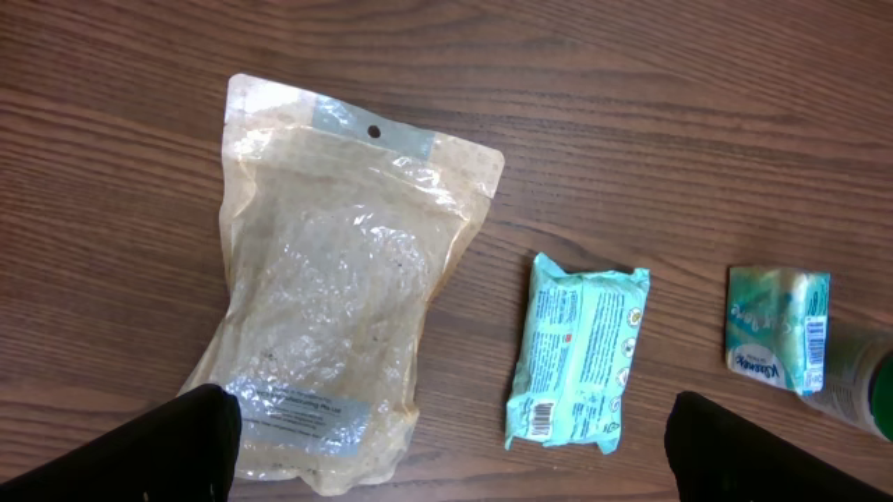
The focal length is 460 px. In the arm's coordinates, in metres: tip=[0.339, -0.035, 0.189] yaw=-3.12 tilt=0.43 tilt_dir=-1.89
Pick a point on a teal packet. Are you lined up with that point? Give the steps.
Teal packet: at (588, 306)
Spot straight below the gripper: (402, 296)
Error right in the image: about 0.114 m
Error up in the image: about -0.007 m
Image right, in the arm's axes = (cos(yaw), sin(yaw)) = (cos(-3.12), sin(-3.12)) = (-1.000, -0.022)
Image up, in the arm's axes = (-sin(yaw), cos(yaw)) = (0.022, -1.000)
Move = error right * image right + error up * image up = 0.114 * (-1.000, -0.022) + (-0.007) * (0.022, -1.000) = (-0.114, 0.004) m
Goal = tip + move = (0.339, -0.035) + (-0.114, 0.004) = (0.225, -0.031) m
Distance to move = sqrt((-0.114)^2 + 0.004^2) = 0.114 m
Lined up (within 0.02 m)? 0.114 >= 0.02, so no
